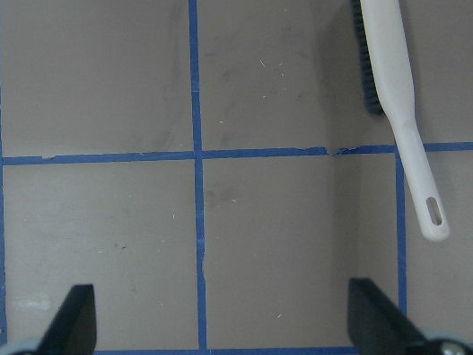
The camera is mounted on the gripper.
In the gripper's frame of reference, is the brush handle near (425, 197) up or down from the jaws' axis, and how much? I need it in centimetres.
Down: 2.3 centimeters

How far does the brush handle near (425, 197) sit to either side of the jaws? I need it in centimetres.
Right: 22.0 centimeters

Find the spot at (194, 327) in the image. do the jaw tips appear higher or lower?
Higher

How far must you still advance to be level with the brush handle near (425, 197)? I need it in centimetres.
25.0 centimeters

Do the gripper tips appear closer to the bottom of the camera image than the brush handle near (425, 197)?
Yes

